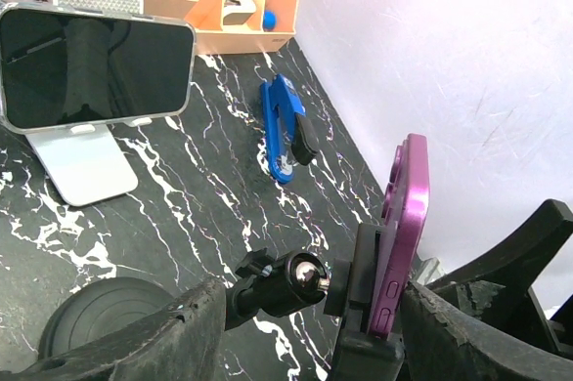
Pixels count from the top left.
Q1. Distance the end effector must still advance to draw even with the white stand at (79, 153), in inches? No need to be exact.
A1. Approx. 7 inches.

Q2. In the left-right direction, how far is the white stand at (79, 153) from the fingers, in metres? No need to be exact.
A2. Left by 0.19 metres.

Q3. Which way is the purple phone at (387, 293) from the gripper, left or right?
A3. Right.

